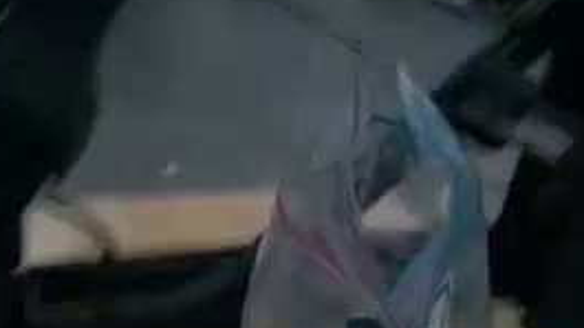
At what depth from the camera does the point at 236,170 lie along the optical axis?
2354mm

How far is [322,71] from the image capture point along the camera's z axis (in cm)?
355.5

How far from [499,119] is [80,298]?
0.26 meters

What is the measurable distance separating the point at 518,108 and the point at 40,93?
0.20 metres

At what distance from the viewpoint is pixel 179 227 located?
0.52 meters

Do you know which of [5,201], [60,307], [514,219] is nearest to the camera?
[5,201]

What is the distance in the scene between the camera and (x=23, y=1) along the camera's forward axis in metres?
0.31

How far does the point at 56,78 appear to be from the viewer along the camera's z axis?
317 millimetres

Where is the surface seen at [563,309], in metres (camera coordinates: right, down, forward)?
(0.108, 0.057, 0.273)

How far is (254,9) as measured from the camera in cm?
446.1

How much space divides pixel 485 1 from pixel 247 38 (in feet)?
6.49

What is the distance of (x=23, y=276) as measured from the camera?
14.90 inches

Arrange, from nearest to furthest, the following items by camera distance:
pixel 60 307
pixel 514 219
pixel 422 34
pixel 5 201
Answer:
1. pixel 5 201
2. pixel 60 307
3. pixel 514 219
4. pixel 422 34

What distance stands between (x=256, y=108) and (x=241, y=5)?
1.77 meters

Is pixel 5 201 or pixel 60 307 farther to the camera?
pixel 60 307

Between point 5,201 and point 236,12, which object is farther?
point 236,12

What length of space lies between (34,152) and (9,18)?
0.06m

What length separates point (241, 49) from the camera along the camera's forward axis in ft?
11.99

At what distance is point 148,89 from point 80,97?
2.66 m

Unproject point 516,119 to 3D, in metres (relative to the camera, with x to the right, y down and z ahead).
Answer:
(0.095, -0.018, 0.298)

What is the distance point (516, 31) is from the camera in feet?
1.39

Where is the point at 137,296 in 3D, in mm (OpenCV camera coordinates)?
(-89, 77, 415)
